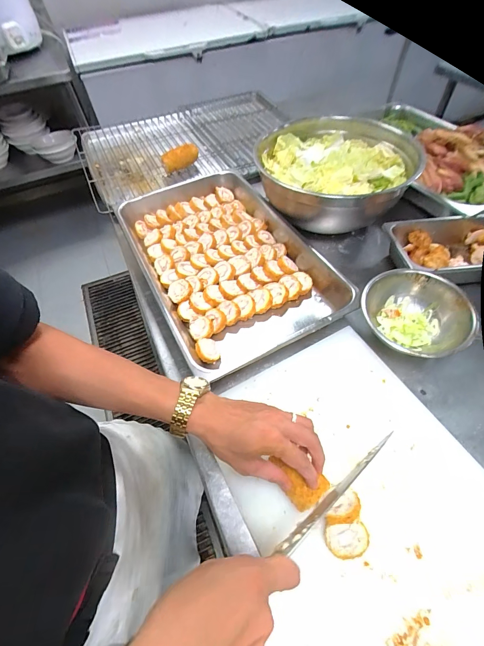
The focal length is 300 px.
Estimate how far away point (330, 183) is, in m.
0.648
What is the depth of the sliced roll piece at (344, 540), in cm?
36.2
